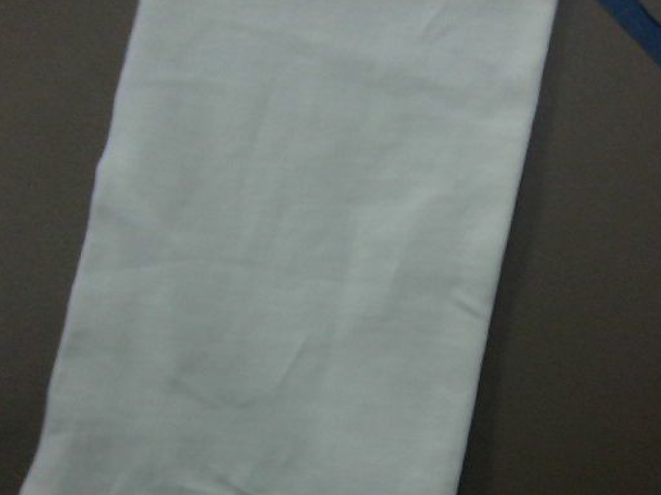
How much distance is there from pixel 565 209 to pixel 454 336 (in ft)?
0.166

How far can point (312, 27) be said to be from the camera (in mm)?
192

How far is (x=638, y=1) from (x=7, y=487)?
0.790ft

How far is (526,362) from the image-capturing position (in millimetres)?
168

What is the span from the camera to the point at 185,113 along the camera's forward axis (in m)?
0.191

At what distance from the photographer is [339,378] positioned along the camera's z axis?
171 mm

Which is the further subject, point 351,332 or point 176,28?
point 176,28

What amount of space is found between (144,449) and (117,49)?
4.95 inches

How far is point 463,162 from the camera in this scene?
0.586 feet

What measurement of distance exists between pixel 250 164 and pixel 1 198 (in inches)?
3.13

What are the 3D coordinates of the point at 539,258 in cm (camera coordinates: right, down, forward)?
(6.2, 0.3, 17.3)

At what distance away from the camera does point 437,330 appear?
170 millimetres

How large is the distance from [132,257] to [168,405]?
0.151 feet

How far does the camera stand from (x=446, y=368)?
168 mm

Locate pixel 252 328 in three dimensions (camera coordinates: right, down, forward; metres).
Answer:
(-0.023, 0.024, 0.176)

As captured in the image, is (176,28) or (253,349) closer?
(253,349)

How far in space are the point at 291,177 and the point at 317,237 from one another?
0.020 metres

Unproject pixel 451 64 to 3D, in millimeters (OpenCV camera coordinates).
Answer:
(37, -57, 185)

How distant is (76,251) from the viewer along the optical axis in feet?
0.615

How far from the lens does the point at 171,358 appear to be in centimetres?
17.7
